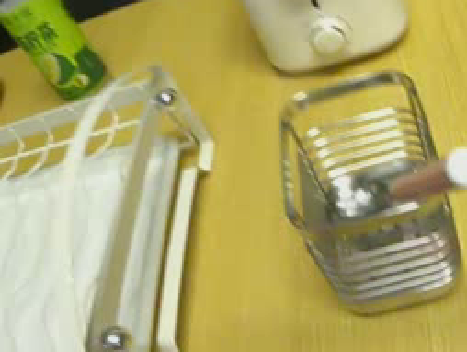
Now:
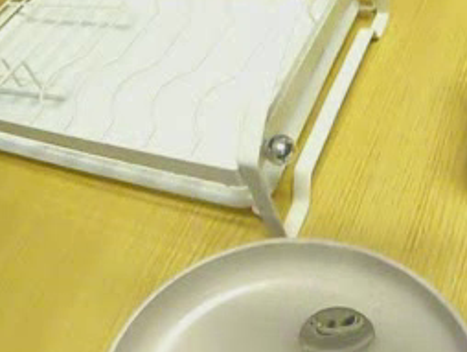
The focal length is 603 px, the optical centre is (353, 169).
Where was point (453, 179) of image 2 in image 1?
[317, 296]
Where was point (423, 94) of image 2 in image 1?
[265, 213]
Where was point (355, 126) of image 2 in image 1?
[209, 267]
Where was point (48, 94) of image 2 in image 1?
out of view
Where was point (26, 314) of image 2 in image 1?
out of view
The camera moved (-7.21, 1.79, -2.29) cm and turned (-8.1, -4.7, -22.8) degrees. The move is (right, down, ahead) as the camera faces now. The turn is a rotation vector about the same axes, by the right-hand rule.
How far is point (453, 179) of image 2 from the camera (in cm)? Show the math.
Same point in image 1: (317, 296)
Lens distortion: too large to triangulate
Depth ≈ 36.2 cm
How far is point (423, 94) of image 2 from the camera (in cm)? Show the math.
Same point in image 1: (265, 213)
Lens distortion: too large to triangulate
Depth ≈ 41.4 cm
